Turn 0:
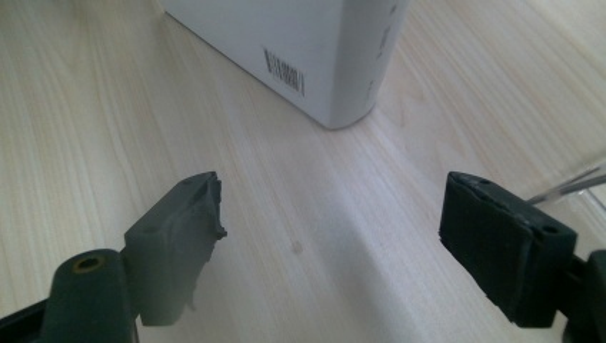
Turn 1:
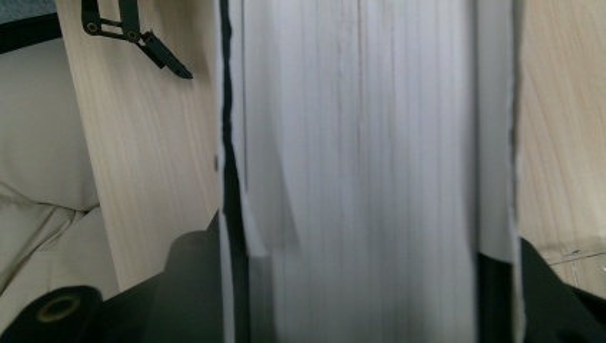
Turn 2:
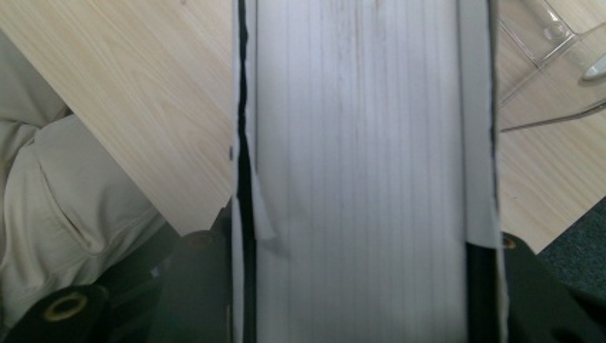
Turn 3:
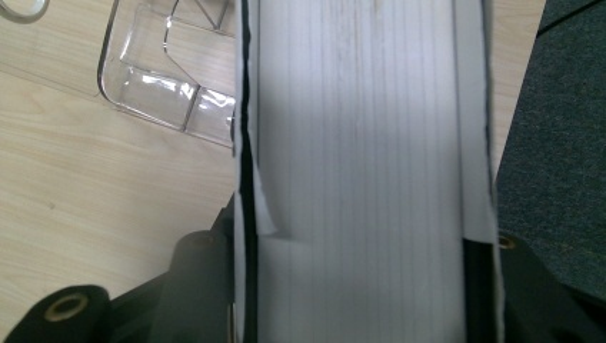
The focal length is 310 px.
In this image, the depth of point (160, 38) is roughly 0.297m.
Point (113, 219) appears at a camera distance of 0.298m.
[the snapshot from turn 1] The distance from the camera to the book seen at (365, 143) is 0.067m.
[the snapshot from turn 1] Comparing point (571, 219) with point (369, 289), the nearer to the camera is point (369, 289).
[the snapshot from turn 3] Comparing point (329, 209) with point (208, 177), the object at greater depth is point (208, 177).
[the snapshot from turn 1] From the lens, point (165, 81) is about 0.250m away.
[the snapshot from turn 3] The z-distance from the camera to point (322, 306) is 0.068m.
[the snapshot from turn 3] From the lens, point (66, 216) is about 0.301m away.
